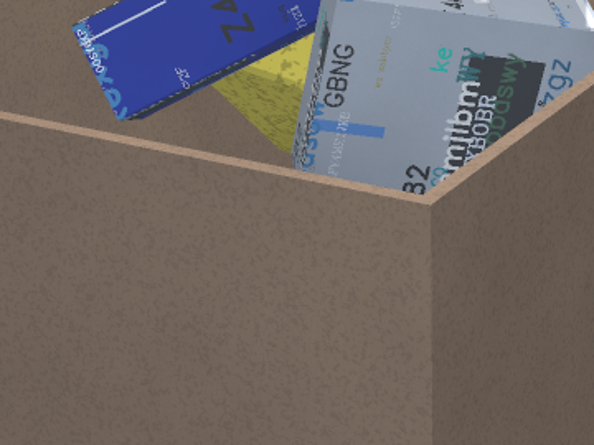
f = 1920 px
dist the surface at [550, 363] to the surface at [353, 223]? 97 millimeters
Given the surface at [215, 126] and the surface at [230, 384], return the one closer to the camera. the surface at [230, 384]
Tell me how far into the scene the surface at [7, 262] sits, measured from the camera. 527 millimeters
Give me the range from the camera to the surface at [167, 48]. 652 millimeters
How far from the camera would you say the surface at [550, 363] is? 528 millimeters
In this picture, how far from the camera is the surface at [353, 223]? 459 millimeters
So how far away from us is the surface at [83, 290] in this picture? 515 millimeters
